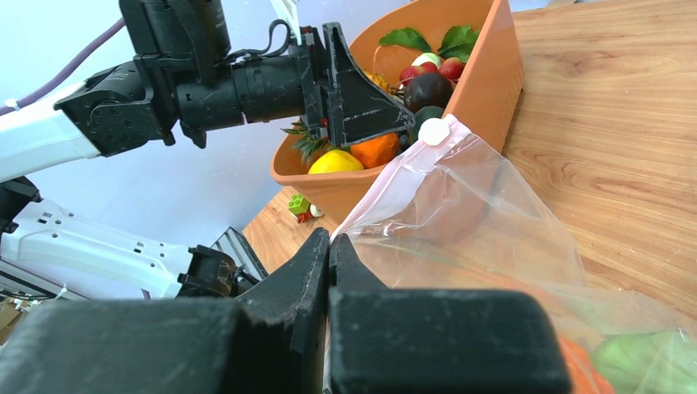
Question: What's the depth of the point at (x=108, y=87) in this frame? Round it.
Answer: around 0.28 m

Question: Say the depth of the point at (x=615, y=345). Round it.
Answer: around 0.27 m

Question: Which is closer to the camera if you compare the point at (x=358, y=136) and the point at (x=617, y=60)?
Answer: the point at (x=358, y=136)

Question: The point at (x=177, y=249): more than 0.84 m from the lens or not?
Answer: nope

